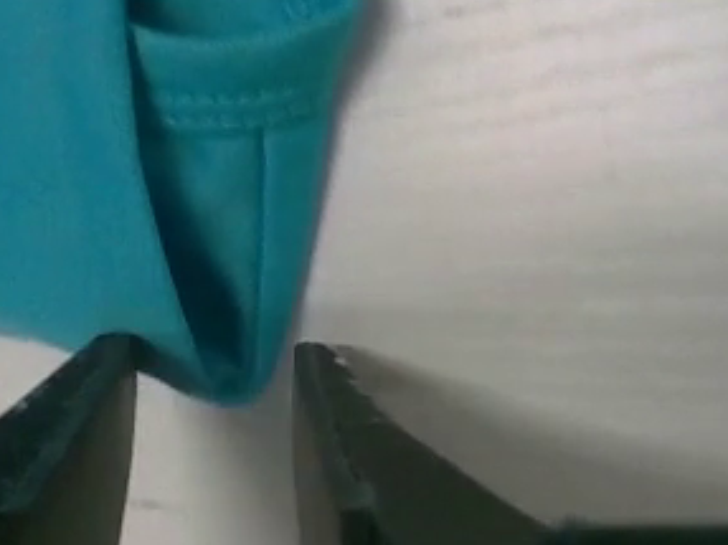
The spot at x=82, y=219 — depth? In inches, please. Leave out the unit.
6.1
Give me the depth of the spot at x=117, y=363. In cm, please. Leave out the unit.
13.9
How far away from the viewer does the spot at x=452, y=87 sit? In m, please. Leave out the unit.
0.137
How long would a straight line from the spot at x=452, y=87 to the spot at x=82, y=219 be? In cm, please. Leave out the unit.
6.2
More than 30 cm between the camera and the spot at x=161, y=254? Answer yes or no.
no
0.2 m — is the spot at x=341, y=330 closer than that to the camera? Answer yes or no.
yes
